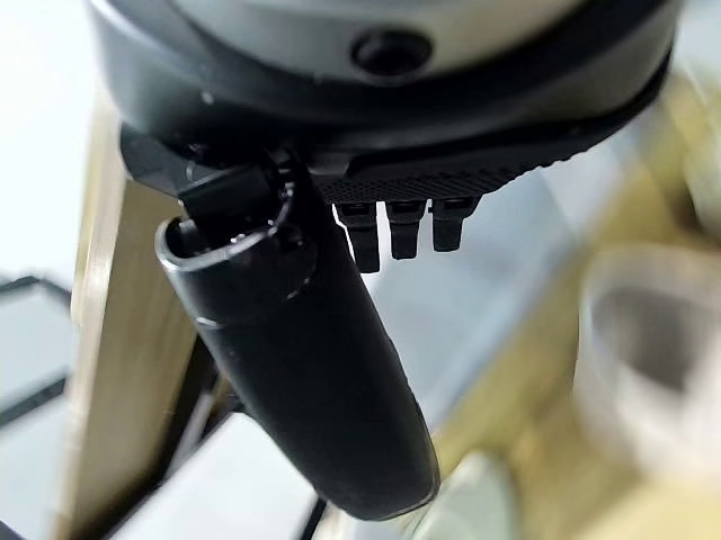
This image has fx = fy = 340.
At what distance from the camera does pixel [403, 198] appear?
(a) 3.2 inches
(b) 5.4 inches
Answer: (a)
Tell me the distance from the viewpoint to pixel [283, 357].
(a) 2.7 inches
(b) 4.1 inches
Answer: (a)
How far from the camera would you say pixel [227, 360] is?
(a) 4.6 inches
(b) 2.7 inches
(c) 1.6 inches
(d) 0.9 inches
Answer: (b)
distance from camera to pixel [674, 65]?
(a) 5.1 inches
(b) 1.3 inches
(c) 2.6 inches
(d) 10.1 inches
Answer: (d)
